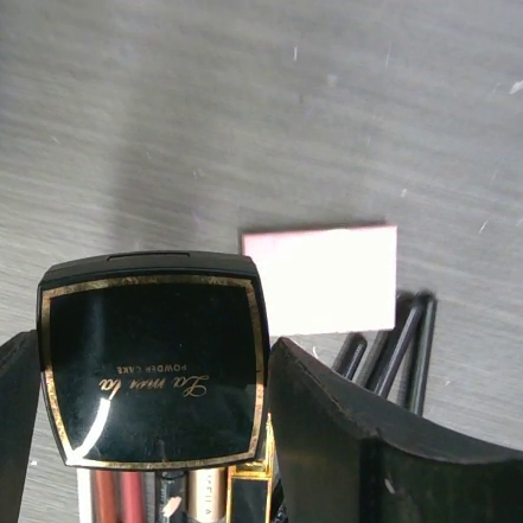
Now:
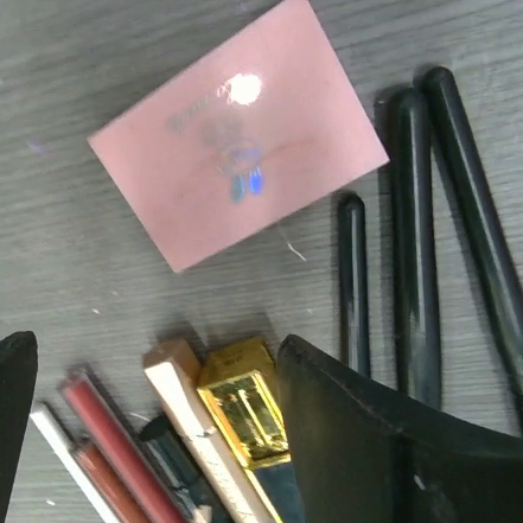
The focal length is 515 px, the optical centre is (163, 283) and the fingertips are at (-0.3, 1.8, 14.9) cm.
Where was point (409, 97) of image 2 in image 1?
[416, 302]
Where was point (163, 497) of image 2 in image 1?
[141, 484]
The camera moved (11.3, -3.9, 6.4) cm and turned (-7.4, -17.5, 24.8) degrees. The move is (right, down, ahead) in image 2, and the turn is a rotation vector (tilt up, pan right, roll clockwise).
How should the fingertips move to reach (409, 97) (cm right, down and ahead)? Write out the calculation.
Match in image 1: (416, 302)
Lens distortion: small
Without the rotation = (416, 302) rotated by (7.4, 17.5, -24.8) degrees = (620, 58)
Shift in x = 620 - 409 = 211 px
Pixels from centre = 620 - 163 = 457 px
Depth = (focal length · move right - pixels from centre · move ahead) / shift = (515 · 11.3 - 457 · 6.4) / 211 = (5819.5 - 2924.8) / 211 = 2894.7 / 211 = 13.7 cm
Right of the camera = (x - centre x) · depth / focal length = (409 - 163) · 13.7 / 515 = 6.5 cm
Down from the camera = (y - centre y) · depth / focal length = (97 - 283) · 13.7 / 515 = -4.9 cm
Offset = (right, down, depth) - fingertips = (6.5, -4.9, 13.7) - (-0.3, 1.8, 14.9) = (6.8, -6.7, -1.2) cm
Would the fingertips close on that exact spot? no
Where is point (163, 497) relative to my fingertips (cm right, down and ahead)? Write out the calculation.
Match in image 1: (141, 484)
Lens distortion: small
Without the rotation = (141, 484) rotated by (7.4, 17.5, -24.8) degrees = (370, 378)
Shift in x = 370 - 163 = 207 px
Pixels from centre = 370 - 163 = 207 px
Depth = (focal length · move right - pixels from centre · move ahead) / shift = (515 · 11.3 - 207 · 6.4) / 207 = (5819.5 - 1324.8) / 207 = 4494.7 / 207 = 21.7 cm
Right of the camera = (x - centre x) · depth / focal length = (163 - 163) · 21.7 / 515 = 0.0 cm
Down from the camera = (y - centre y) · depth / focal length = (497 - 283) · 21.7 / 515 = 9.0 cm
Offset = (right, down, depth) - fingertips = (0.0, 9.0, 21.7) - (-0.3, 1.8, 14.9) = (0.3, 7.2, 6.8) cm
Would the fingertips close on that exact spot? no
